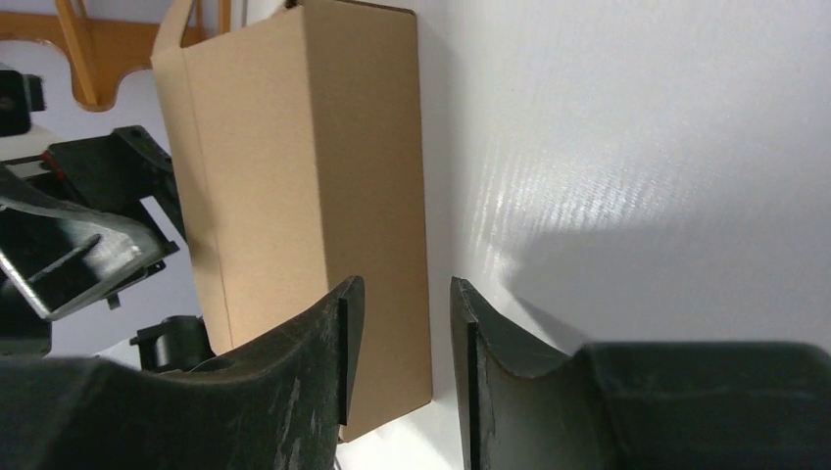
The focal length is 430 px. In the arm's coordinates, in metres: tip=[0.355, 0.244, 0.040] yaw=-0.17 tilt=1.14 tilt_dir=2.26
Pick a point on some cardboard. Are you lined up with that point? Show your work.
Cardboard: pixel (289, 93)
Where the gripper would land if lowered straight down: (476, 271)
Offset right in the image ~ -0.048 m
Offset up in the image ~ 0.067 m
Image right, in the arm's axes = (cos(yaw), sin(yaw)) = (cos(-0.17), sin(-0.17)) = (0.986, -0.169)
Image up, in the arm's axes = (-sin(yaw), cos(yaw)) = (0.169, 0.986)
Move = offset right * image right + offset up * image up = -0.048 * (0.986, -0.169) + 0.067 * (0.169, 0.986) = (-0.036, 0.074) m
New position = tip + move = (0.355, 0.244) + (-0.036, 0.074) = (0.319, 0.318) m
Distance to move = sqrt((-0.036)**2 + 0.074**2) = 0.082 m
Lined up (within 0.02 m)? 0.082 >= 0.02, so no
